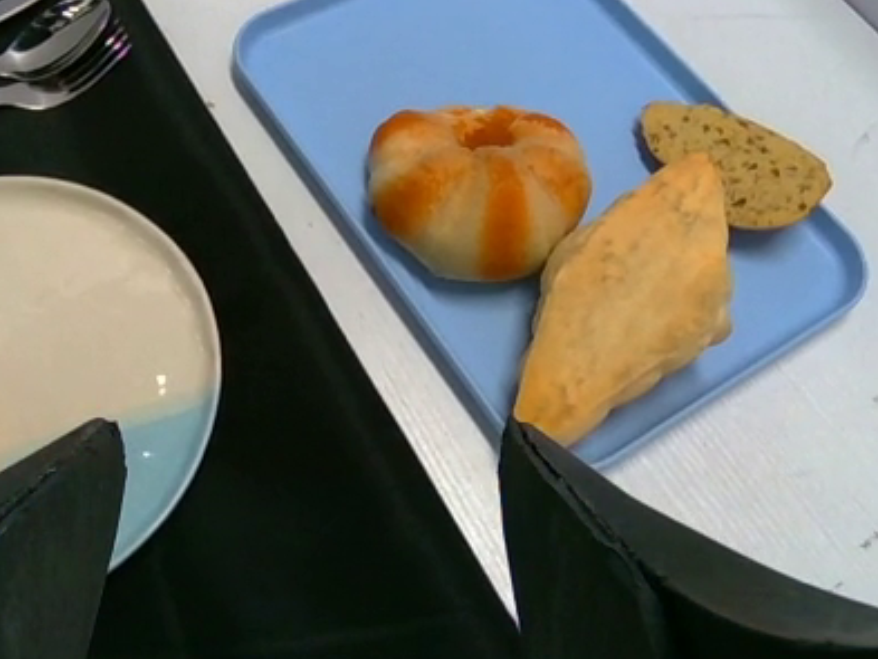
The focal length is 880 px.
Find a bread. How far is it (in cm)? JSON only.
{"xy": [476, 188], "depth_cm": 39.1}
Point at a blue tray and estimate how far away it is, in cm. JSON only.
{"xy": [488, 18], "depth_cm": 50.5}
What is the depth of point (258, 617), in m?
0.34
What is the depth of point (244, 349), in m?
0.39
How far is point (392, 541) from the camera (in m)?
0.35
